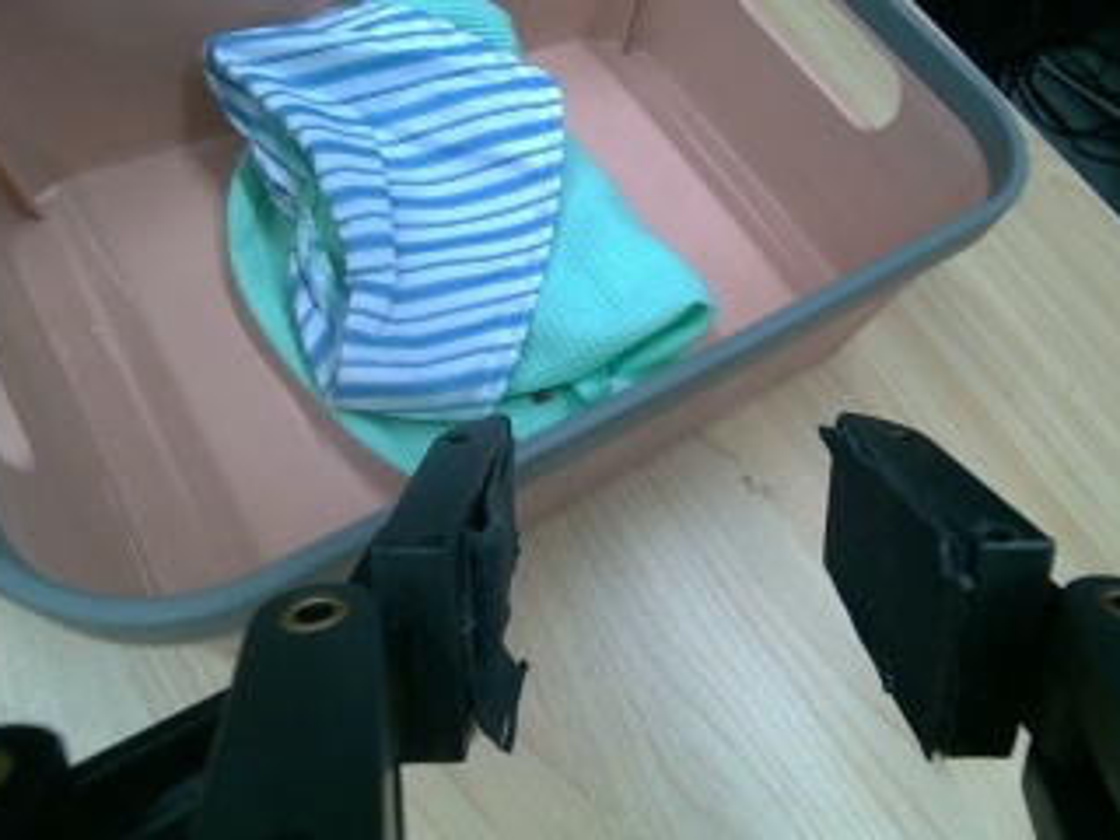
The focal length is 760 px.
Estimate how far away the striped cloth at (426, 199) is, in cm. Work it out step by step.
Real span ≈ 8.8 cm
Endpoints: (297, 245), (561, 152)
Span in pixels = √((561 - 297)² + (245 - 152)²) = 280 px
Depth = focal length · real span / span in pixels = 760 · 8.8 / 280 = 23.9 cm
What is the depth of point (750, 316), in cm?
27.8
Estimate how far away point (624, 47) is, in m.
0.33
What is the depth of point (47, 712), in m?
0.19
